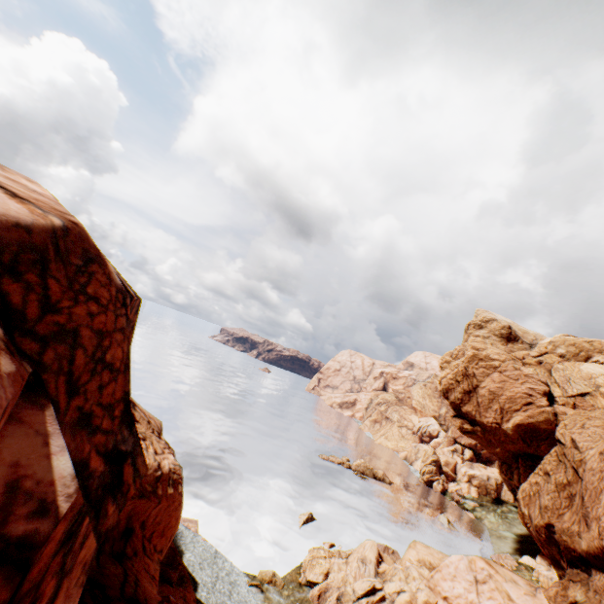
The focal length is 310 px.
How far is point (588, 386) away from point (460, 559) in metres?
36.8

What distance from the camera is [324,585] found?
1155 inches

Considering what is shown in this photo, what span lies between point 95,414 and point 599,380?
6465 centimetres

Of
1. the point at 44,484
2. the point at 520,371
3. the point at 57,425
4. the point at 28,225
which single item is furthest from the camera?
the point at 520,371

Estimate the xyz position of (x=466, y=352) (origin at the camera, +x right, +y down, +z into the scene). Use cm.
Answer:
(3207, 989, 6047)

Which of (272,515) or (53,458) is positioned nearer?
(53,458)

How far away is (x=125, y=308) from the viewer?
686cm

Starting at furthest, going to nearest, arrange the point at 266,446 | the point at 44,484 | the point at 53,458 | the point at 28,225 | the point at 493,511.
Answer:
the point at 493,511, the point at 266,446, the point at 28,225, the point at 53,458, the point at 44,484

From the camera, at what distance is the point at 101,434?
5.21 m

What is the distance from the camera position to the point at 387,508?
5672 cm

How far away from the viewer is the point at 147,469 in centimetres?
671

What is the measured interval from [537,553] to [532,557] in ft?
7.32

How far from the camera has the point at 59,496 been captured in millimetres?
3336

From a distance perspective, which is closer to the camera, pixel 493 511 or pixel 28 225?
pixel 28 225

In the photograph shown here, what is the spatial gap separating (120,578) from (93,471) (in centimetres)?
730

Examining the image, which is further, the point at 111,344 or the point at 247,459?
the point at 247,459

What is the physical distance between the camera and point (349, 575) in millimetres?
29291

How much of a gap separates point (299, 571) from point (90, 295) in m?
39.9

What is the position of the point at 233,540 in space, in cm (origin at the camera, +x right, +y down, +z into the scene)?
(-752, 2636, 3458)

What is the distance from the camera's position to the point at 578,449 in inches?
882

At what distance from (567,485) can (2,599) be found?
30789 millimetres

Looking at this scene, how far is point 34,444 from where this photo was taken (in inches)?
138

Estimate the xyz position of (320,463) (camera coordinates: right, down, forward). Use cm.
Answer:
(398, 3459, 6674)
